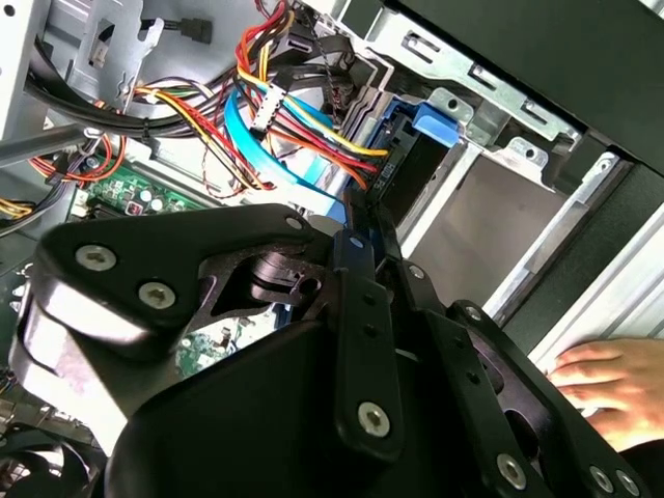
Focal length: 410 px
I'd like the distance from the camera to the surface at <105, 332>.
7 centimeters
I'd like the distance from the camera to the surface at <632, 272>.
36 centimeters
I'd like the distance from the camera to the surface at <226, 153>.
23 centimeters
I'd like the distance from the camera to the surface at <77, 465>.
33 centimeters
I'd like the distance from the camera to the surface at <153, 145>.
30 centimeters
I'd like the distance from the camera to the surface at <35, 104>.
21 centimeters
